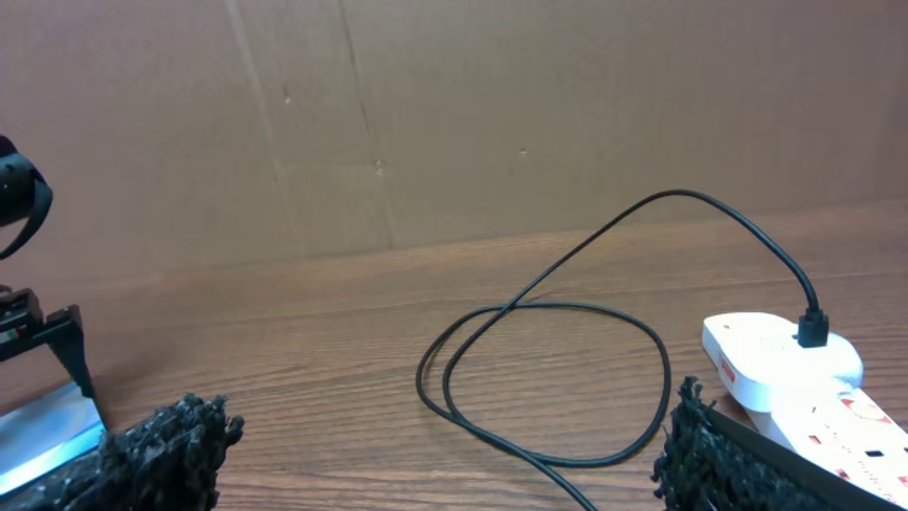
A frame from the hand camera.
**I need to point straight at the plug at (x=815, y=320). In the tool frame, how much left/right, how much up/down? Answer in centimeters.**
right by 21.0 cm, down by 7.3 cm

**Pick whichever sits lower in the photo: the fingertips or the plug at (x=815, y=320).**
the fingertips

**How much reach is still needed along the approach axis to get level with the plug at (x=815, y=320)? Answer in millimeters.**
154 mm

